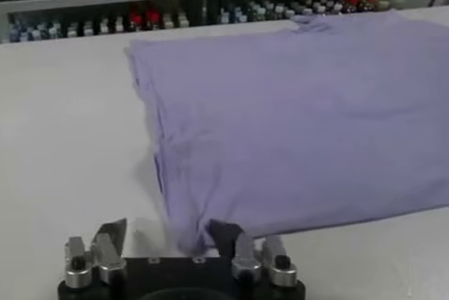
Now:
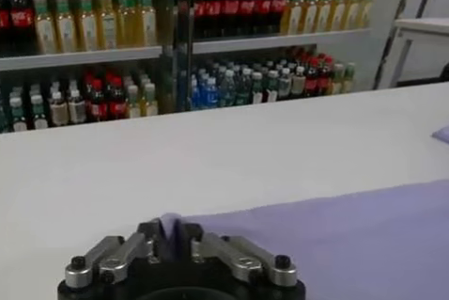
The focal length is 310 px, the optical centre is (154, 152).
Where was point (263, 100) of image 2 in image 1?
hidden
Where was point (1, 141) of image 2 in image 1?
[54, 43]
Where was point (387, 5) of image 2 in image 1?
out of view
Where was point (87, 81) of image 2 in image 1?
[131, 17]
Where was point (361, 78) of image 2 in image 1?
hidden
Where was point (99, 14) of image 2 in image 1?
out of view
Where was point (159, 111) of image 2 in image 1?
hidden
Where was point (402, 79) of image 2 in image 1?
out of view
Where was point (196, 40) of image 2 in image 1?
out of view
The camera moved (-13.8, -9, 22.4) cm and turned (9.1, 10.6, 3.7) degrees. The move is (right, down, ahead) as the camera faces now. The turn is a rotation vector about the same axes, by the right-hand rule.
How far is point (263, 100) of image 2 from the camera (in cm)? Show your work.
In image 1: hidden, so can't triangulate
Depth by eye ≈ 141.2 cm
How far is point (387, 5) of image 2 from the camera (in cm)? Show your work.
In image 1: out of view, so can't triangulate
Depth by eye ≈ 129.3 cm
